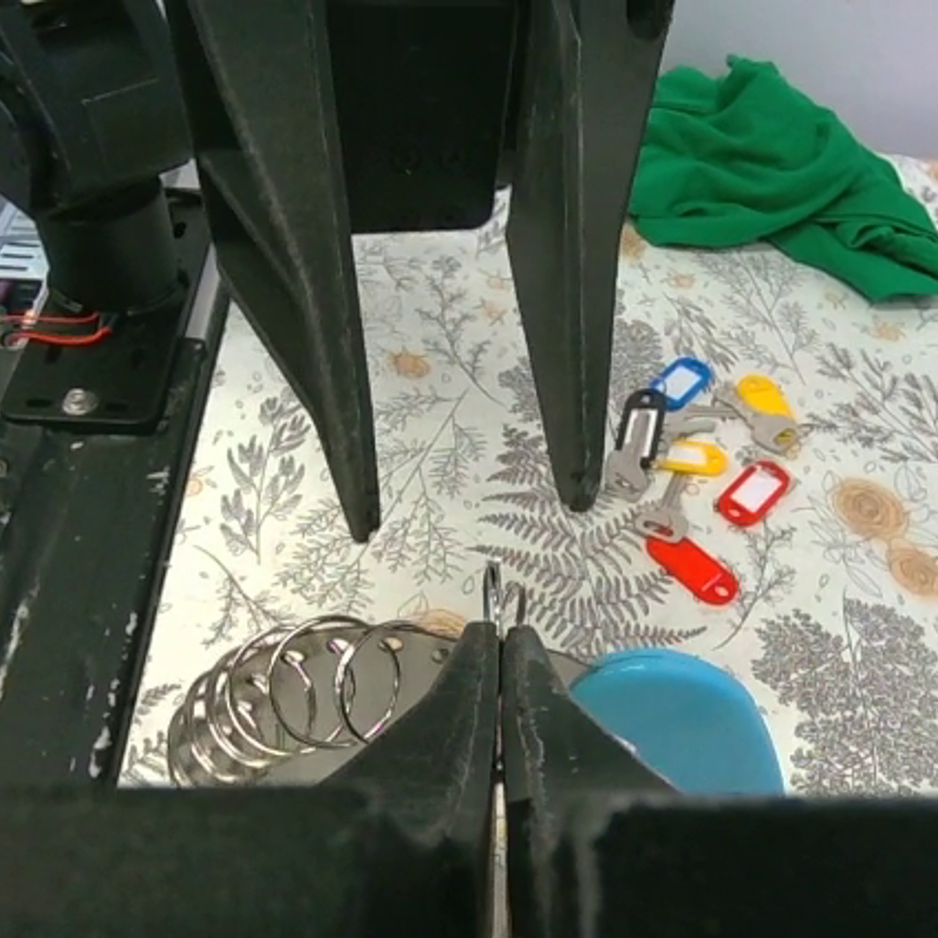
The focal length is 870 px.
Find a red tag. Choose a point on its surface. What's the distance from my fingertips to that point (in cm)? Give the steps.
Where the fingertips would meet: pixel (502, 647), depth ≈ 14.9 cm
Red tag: pixel (687, 561), depth ≈ 40.0 cm
Forward = object depth − fingertip depth = 40.0 − 14.9 = 25.1 cm
Right of the fingertips ≈ 8.4 cm
Down from the fingertips ≈ -0.8 cm
Straight-line distance = √(forward² + right² + down²) = √(25.1² + 8.4² + (-0.8)²) = 26.5 cm
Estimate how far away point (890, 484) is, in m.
0.452
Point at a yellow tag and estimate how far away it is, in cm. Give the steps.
Pixel: (691, 457)
Edge pixels: (666, 453), (727, 462)
Apparent size = √((727 − 666)² + (462 − 453)²) = 62 px
Physical size ≈ 3.3 cm
Depth = focal length × physical size / apparent size = 870 × 3.3 / 62 = 46.3 cm
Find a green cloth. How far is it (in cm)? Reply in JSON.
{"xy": [747, 164], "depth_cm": 54.9}
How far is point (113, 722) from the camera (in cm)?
32.1
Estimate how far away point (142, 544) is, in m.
0.369
